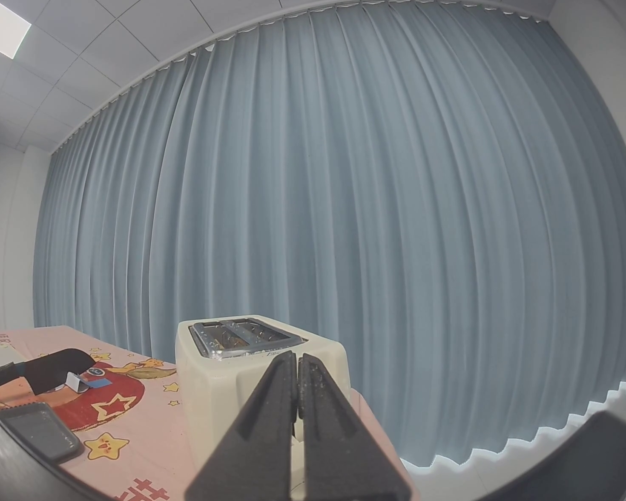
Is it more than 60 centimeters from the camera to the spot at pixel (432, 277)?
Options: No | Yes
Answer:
Yes
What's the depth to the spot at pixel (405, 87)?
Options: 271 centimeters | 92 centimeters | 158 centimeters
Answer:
92 centimeters
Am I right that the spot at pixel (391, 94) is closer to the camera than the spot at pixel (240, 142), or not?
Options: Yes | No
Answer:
Yes
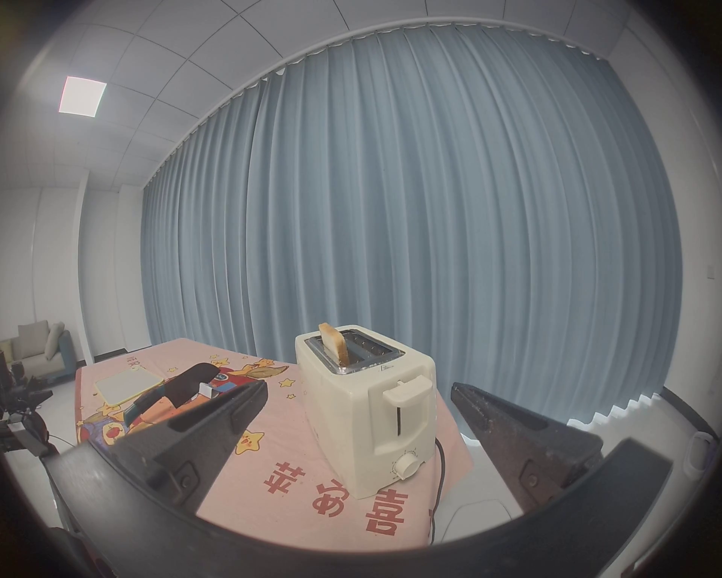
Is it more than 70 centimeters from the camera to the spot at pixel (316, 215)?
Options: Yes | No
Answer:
Yes
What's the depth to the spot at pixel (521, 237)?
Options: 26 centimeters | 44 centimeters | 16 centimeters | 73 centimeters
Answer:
73 centimeters
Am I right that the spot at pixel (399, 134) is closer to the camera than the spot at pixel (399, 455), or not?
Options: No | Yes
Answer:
No
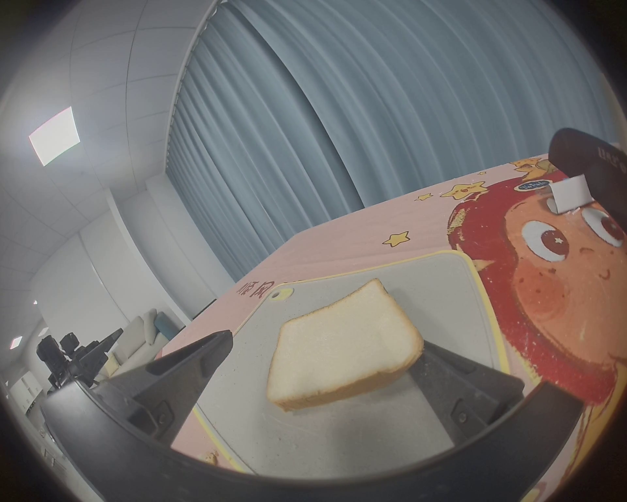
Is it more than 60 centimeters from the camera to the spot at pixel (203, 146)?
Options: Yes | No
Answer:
Yes
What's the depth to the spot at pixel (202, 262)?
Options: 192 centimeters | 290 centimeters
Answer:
290 centimeters
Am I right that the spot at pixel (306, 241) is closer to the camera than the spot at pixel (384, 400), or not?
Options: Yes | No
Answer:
No
